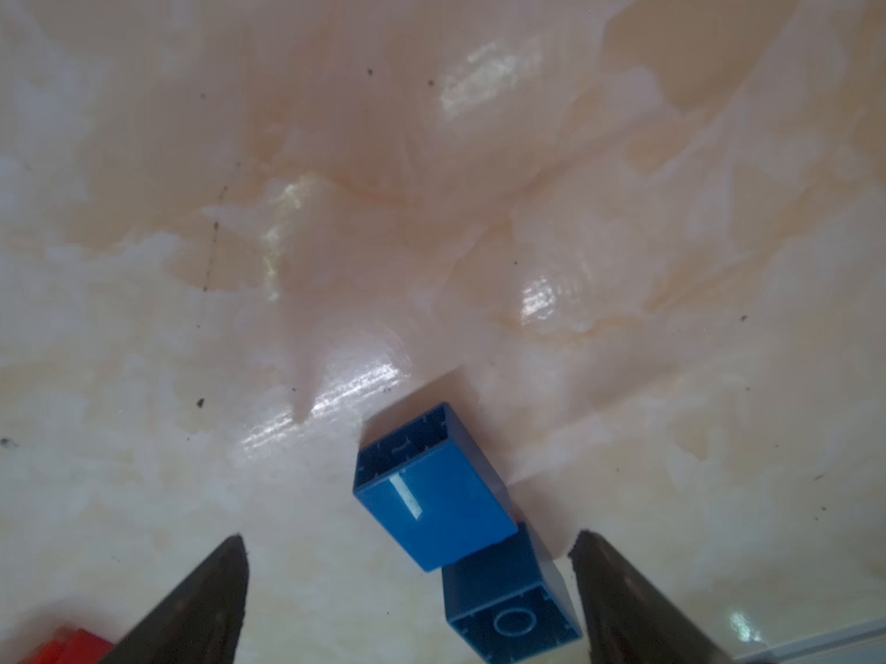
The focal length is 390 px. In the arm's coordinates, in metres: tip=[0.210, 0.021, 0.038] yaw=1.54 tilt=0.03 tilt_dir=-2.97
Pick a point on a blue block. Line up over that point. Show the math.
Blue block: at (430, 488)
Going straight down, the gripper lands at: (405, 505)
Offset right in the picture ~ 0.007 m
Offset up in the picture ~ 0.005 m
Picture right, in the arm's axes = (cos(yaw), sin(yaw)) = (cos(1.54), sin(1.54)) = (0.031, 1.000)
Picture up, in the arm's axes = (-sin(yaw), cos(yaw)) = (-1.000, 0.031)
Move = offset right * picture right + offset up * picture up = 0.007 * (0.031, 1.000) + 0.005 * (-1.000, 0.031) = (-0.005, 0.007) m
Goal = tip + move = (0.210, 0.021) + (-0.005, 0.007) = (0.205, 0.028) m
Length of the move = sqrt((-0.005)**2 + 0.007**2) = 0.009 m
Lined up already (within 0.02 m)? 0.009 < 0.02, so yes
